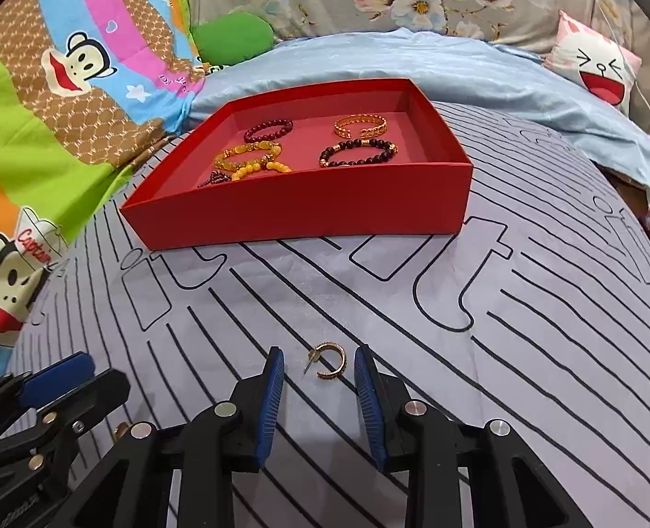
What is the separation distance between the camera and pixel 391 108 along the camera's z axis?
31.7cm

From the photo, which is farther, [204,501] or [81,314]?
[81,314]

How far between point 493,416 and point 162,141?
600mm

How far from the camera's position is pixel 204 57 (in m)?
0.775

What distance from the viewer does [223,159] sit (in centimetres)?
30.0

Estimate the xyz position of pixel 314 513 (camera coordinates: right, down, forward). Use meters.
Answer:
(-0.003, 0.101, 0.082)

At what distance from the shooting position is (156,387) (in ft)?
0.426

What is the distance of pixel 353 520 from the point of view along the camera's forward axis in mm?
78

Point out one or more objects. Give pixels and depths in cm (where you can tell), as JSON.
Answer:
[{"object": "blue blanket", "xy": [408, 64], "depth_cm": 43.2}, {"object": "cartoon-monkey quilt", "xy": [42, 129]}, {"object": "red tray", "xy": [298, 211], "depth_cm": 16.5}, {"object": "gold cuff", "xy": [360, 125]}]

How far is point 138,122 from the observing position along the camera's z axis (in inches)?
16.97

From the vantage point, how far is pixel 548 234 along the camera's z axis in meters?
0.155

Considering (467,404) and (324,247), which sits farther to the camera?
(324,247)

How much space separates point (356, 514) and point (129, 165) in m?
0.537

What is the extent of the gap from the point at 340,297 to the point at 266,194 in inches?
2.82

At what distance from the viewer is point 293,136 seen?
1.011 feet

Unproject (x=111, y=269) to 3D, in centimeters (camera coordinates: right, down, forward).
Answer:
(-19.6, 0.1, 20.9)

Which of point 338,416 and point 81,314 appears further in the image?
point 81,314

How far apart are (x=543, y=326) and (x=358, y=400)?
0.106 metres
